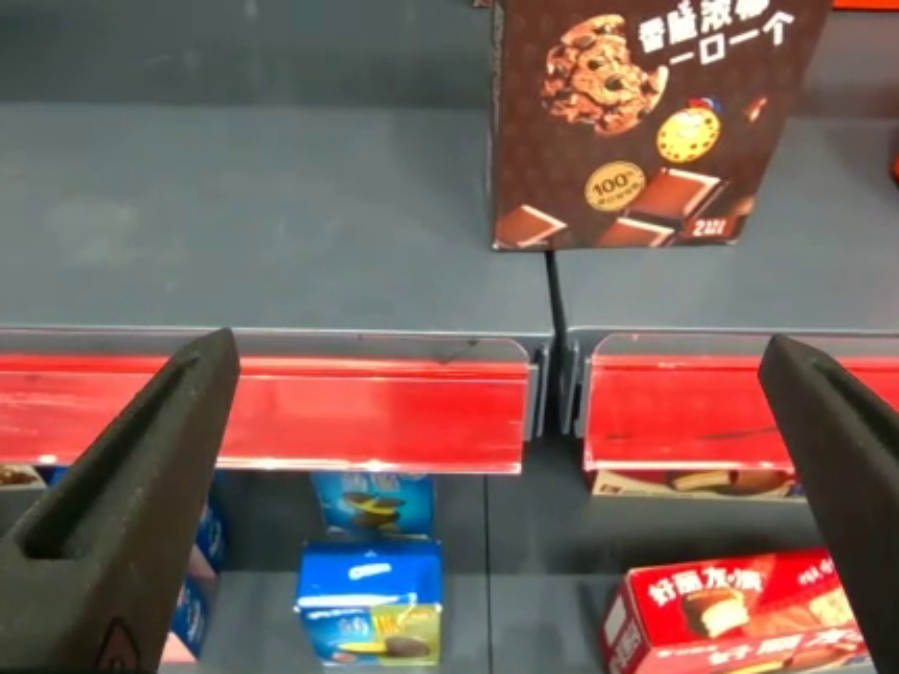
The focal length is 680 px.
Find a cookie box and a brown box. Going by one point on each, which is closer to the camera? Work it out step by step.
Cookie box: pixel (720, 622), depth ≈ 46.6 cm
Brown box: pixel (647, 86), depth ≈ 20.0 cm
Depths: 20.0 < 46.6
Closer: brown box
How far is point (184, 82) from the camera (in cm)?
32.0
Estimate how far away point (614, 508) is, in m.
0.636
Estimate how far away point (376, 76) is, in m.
0.323
